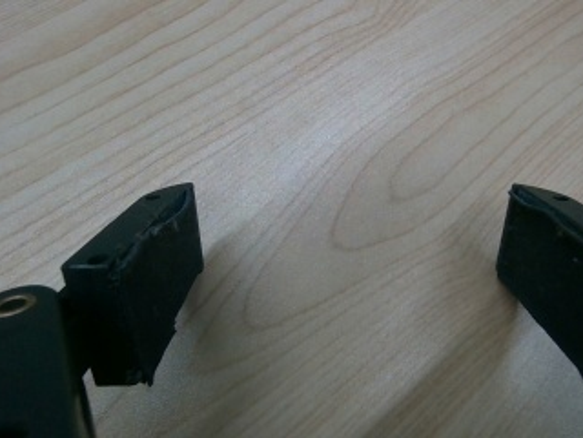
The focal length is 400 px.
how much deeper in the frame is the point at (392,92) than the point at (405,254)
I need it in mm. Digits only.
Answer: 22
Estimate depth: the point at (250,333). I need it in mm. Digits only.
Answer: 99
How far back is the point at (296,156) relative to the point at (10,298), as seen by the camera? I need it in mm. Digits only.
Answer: 50
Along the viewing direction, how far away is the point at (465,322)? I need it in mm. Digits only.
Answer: 96
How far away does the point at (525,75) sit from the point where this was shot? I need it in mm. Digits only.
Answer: 125
